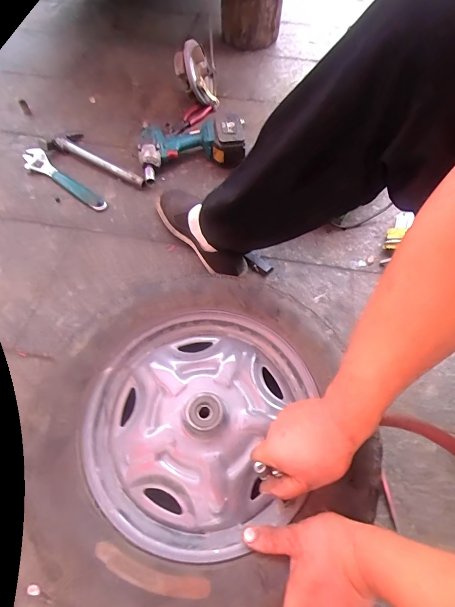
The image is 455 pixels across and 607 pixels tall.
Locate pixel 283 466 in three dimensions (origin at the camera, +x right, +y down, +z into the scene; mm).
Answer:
(63, 185, 380)

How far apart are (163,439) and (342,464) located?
0.235 m

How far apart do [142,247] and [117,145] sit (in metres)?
0.372

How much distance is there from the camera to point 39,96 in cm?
100.0

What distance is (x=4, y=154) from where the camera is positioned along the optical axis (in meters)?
0.884

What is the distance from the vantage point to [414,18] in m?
0.268

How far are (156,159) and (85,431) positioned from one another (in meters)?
0.636

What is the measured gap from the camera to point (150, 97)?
103.3cm

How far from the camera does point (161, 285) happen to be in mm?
556

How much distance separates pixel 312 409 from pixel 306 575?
0.157 metres

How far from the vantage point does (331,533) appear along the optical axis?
1.143 ft

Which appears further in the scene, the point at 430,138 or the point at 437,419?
the point at 437,419

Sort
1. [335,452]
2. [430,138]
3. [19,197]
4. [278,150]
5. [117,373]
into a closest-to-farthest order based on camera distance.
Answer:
1. [430,138]
2. [335,452]
3. [278,150]
4. [117,373]
5. [19,197]

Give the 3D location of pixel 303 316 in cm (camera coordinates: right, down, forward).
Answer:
(12.1, 2.1, 53.7)

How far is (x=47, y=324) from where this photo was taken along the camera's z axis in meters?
0.630

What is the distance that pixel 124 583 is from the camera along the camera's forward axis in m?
0.356

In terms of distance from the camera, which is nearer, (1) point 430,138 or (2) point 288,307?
(1) point 430,138

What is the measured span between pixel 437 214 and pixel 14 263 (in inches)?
29.86

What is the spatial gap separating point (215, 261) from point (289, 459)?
0.397 metres

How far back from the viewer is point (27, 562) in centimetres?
44.4

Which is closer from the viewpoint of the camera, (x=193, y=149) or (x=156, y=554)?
(x=156, y=554)

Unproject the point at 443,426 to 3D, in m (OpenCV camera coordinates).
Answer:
(0.351, 0.201, 0.546)

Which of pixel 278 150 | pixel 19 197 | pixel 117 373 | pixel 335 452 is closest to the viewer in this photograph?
pixel 335 452
